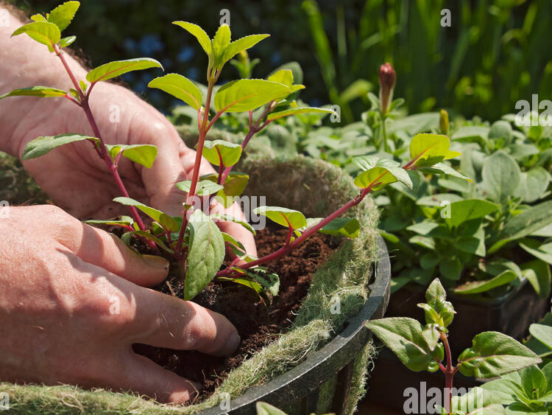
length of the fuchsia plant @ (x=224, y=185) (meters) ... 0.213
lens-to-black plastic pot @ (x=461, y=335) distance (meters) ... 0.733
camera range to the fuchsia plant @ (x=224, y=185) (meters) ... 0.614
the red plant stem @ (x=100, y=141) camera distance (meters) ... 0.607
